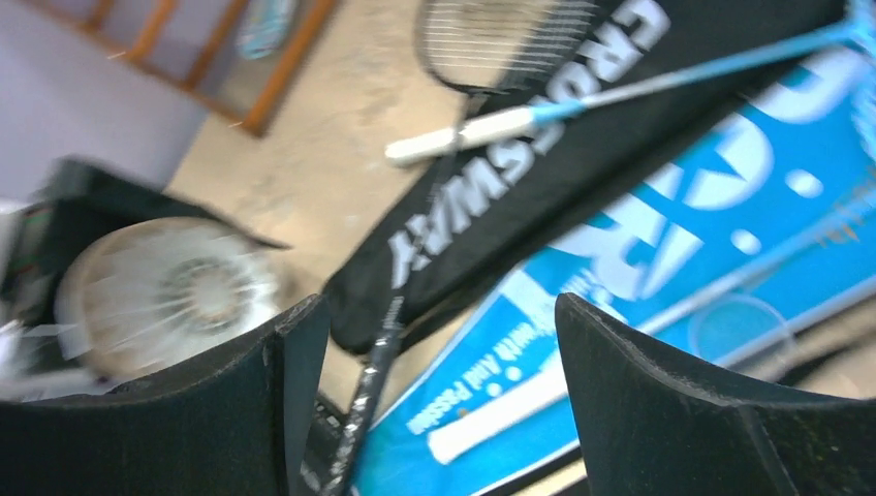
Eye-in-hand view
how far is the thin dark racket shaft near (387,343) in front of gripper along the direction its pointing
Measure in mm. 119mm
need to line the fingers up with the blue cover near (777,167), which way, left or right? right
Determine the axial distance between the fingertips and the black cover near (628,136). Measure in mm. 255mm
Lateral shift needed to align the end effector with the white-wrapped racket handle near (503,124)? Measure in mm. 58mm to the right
